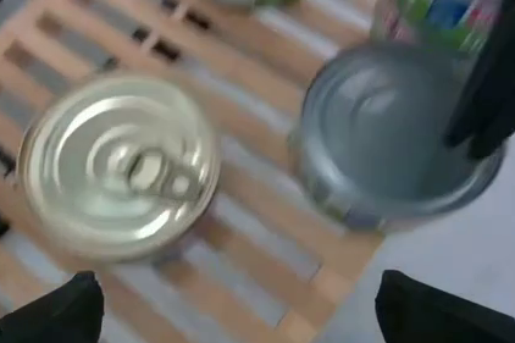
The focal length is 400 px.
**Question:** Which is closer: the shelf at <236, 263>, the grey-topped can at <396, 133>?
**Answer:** the grey-topped can

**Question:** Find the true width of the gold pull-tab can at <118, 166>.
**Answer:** 3.2 inches

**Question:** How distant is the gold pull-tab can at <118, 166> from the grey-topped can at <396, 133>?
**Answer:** 4.6 inches

